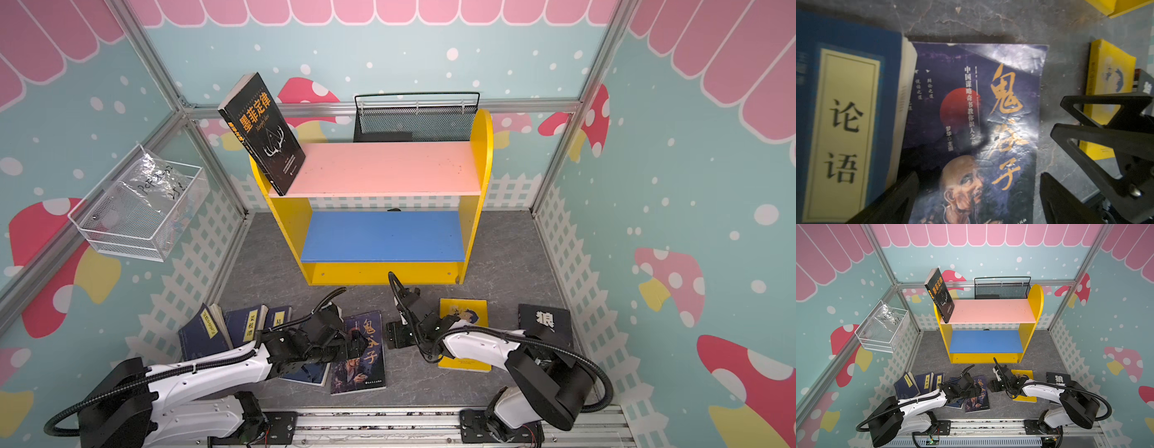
[INFO] less depth (the spot at pixel <977, 31> vs the navy book at <847, 126>): navy book at <847, 126>
[INFO] the spot at pixel <934, 142> observed depth (centimeters): 10.6
[INFO] the spot at pixel <998, 210> or the spot at pixel <955, 208> in front: spot at pixel <955, 208>
[INFO] the spot at pixel <911, 86> camera distance (centimeters): 9.5
[INFO] depth to the spot at pixel <927, 195> (centimeters): 10.7
[INFO] the spot at pixel <1096, 139> z-depth (centimeters): 10.3
